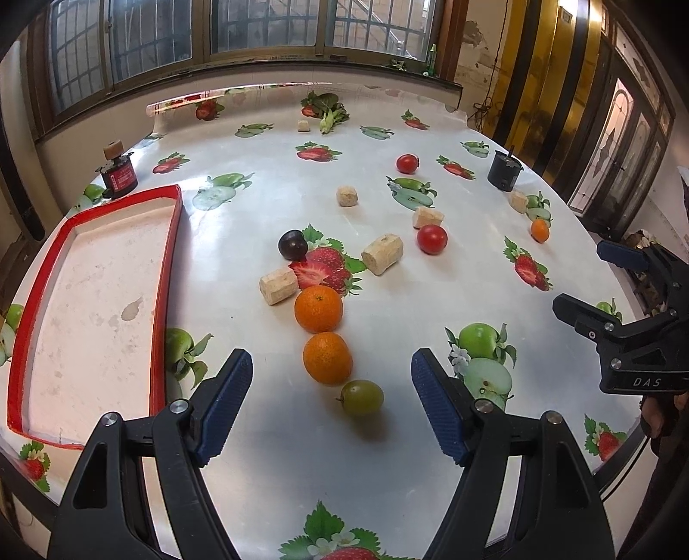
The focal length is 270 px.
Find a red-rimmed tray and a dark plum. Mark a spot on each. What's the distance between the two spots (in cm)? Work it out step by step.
Red-rimmed tray: pixel (166, 276), depth ~ 20.4 cm
Dark plum: pixel (293, 244), depth ~ 23.6 cm
Offset in the image plane ~ 11.6 cm
Depth offset = 23.6 - 20.4 = 3.2 cm
Total distance = sqrt(offset in the image plane**2 + depth offset**2) = sqrt(11.6**2 + 3.2**2) = 12.0 cm
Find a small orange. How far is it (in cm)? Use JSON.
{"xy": [539, 229], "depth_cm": 30.3}
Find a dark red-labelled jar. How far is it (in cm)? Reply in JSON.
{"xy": [117, 177], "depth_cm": 29.1}
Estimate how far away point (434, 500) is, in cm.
12.3
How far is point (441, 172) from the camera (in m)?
0.410
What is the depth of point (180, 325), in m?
0.194
